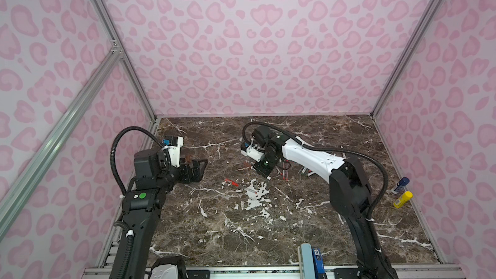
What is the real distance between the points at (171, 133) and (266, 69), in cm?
55.7
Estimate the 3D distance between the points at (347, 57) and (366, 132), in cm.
38.5
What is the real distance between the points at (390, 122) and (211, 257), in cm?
101.8
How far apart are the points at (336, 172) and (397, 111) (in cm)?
75.0
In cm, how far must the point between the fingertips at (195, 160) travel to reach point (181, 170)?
10.4
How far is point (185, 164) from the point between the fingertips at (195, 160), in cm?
11.2
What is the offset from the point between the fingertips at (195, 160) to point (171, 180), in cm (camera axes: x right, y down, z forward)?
-3.3, 4.3, -13.4
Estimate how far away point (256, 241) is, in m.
0.835
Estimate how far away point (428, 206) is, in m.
0.919
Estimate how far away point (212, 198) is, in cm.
94.1
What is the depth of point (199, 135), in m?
1.154
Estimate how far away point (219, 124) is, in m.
1.199
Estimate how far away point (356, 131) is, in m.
1.162
